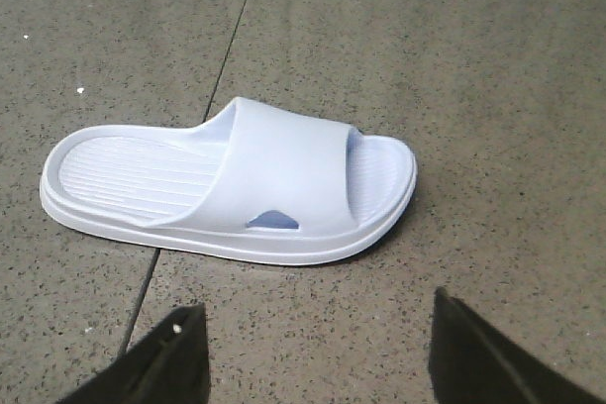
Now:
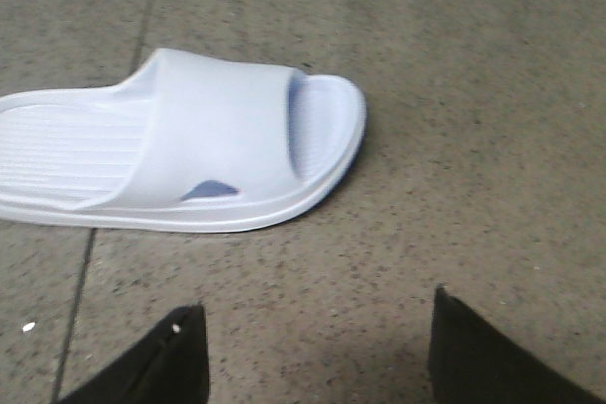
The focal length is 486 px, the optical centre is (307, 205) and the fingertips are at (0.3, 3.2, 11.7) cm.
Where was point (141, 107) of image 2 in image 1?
[212, 148]
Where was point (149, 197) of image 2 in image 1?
[215, 220]
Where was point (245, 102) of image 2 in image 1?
[309, 147]
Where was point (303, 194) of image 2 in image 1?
[357, 236]
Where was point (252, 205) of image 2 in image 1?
[308, 240]
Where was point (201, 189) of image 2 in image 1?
[264, 219]
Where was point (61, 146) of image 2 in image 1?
[138, 173]
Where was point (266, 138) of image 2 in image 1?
[327, 179]
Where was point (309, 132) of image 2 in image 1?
[364, 184]
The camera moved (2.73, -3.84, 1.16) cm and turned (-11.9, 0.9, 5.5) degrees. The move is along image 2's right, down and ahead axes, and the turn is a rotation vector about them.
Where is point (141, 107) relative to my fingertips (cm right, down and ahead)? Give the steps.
Match in image 1: (212, 148)
Lens distortion: small
Corrected for the turn = (212, 148) rotated by (11.9, -0.9, -5.5) degrees = (189, 52)
Shift in y = 52 - 107 = -55 px
Pixels from centre = 52 - 205 = -153 px
Depth = (focal length * move down - pixels from centre * move ahead) / shift = (486 * (-3.84) - (-153) * 1.16) / (-55) = (-1866.24 - (-177.48)) / (-55) = -1688.76 / (-55) = 30.7 cm
Right of the camera = (x - centre x) * depth / focal length = (141 - 307) * 30.7 / 486 = -10.5 cm
Down from the camera = (y - centre y) * depth / focal length = (107 - 205) * 30.7 / 486 = -6.2 cm
From the fingertips = (right, down, depth) - fingertips = (-10.5, -6.2, 30.7) - (0.3, 3.2, 11.7) = (-10.8, -9.4, 19.0) cm
Would the fingertips close on that exact spot? no
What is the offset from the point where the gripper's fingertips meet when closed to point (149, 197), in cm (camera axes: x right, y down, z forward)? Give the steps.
Match in image 1: (215, 220)
Lens distortion: small
Corrected for the turn = (215, 220) rotated by (11.9, -0.9, -5.5) degrees = (203, 128)
Shift in y = 128 - 197 = -69 px
Pixels from centre = 128 - 205 = -77 px
Depth = (focal length * move down - pixels from centre * move ahead) / shift = (486 * (-3.84) - (-77) * 1.16) / (-69) = (-1866.24 - (-89.32)) / (-69) = -1776.92 / (-69) = 25.8 cm
Right of the camera = (x - centre x) * depth / focal length = (149 - 307) * 25.8 / 486 = -8.4 cm
Down from the camera = (y - centre y) * depth / focal length = (197 - 205) * 25.8 / 486 = -0.4 cm
From the fingertips = (right, down, depth) - fingertips = (-8.4, -0.4, 25.8) - (0.3, 3.2, 11.7) = (-8.7, -3.6, 14.1) cm
Would the fingertips close on that exact spot? no
